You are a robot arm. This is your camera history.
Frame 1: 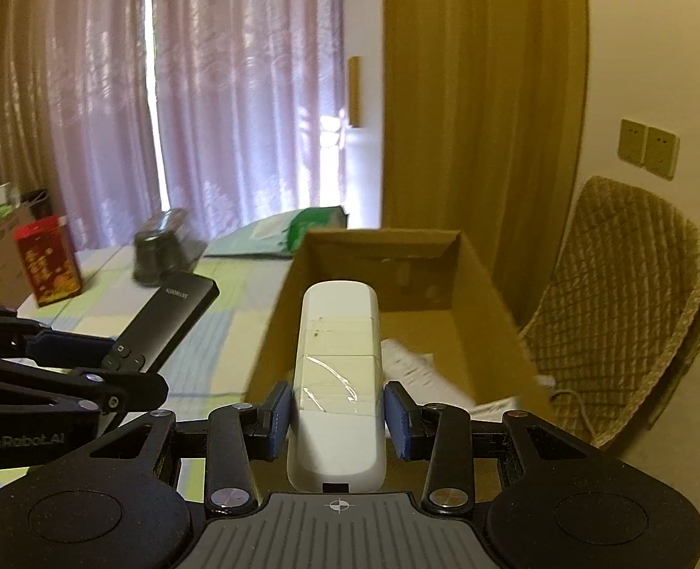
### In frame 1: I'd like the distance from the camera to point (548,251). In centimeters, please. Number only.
89.9

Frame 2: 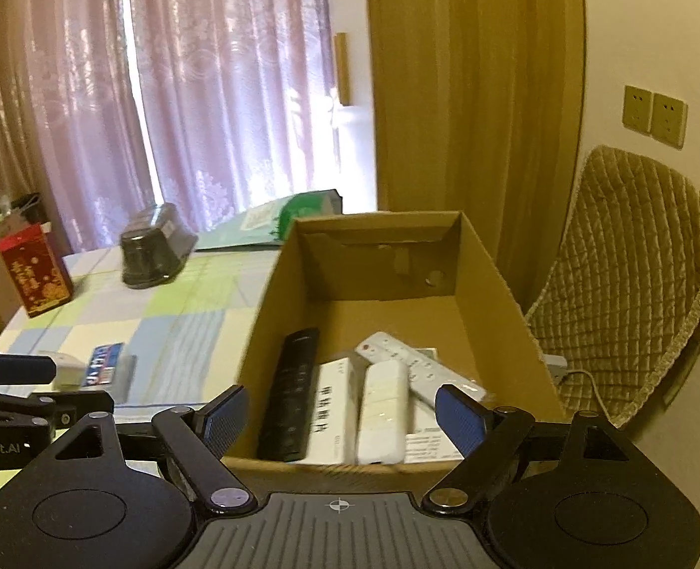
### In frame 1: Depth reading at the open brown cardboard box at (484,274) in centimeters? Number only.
38.5

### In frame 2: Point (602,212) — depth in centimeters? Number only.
62.2

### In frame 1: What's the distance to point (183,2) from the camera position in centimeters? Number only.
110.7

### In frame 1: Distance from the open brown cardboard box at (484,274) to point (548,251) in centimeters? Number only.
64.7

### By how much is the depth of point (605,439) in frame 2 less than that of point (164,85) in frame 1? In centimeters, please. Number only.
120.6

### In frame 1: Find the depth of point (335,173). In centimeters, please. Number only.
153.3

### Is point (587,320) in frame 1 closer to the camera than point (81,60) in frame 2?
Yes

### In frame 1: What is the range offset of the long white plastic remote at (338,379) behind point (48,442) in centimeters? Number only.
6.6

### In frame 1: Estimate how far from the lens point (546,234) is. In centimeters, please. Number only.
87.4

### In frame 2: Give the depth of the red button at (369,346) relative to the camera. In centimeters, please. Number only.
38.9

